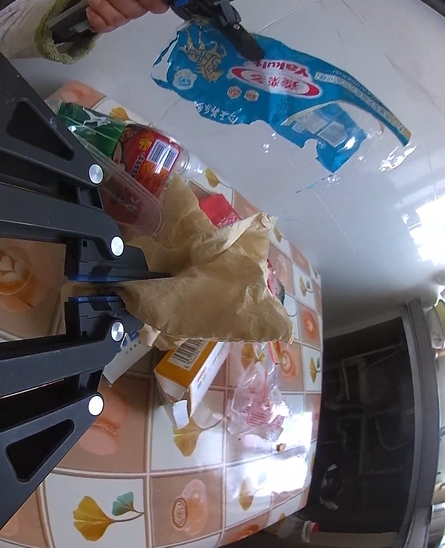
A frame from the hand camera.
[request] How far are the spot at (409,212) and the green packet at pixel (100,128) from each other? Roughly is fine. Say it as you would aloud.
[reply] sixty-six centimetres
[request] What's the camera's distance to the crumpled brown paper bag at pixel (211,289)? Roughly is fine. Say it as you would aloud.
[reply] nine centimetres
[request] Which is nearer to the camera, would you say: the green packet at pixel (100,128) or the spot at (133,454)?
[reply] the spot at (133,454)
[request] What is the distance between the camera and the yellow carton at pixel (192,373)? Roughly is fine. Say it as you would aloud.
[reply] sixteen centimetres
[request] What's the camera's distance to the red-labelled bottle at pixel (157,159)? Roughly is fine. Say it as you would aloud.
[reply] eighteen centimetres
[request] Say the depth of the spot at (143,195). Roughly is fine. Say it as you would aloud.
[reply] eighteen centimetres
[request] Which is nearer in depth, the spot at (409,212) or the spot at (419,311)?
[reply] the spot at (409,212)
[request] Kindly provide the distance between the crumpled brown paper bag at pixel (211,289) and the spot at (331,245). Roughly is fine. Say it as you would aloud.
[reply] sixty centimetres
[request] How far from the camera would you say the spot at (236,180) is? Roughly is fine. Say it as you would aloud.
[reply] forty-seven centimetres
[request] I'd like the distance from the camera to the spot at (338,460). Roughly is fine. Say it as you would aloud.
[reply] eighty centimetres
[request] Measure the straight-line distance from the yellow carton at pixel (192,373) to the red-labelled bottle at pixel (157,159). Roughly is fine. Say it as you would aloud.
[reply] eighteen centimetres
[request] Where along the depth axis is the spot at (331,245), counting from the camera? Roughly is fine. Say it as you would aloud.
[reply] sixty-one centimetres
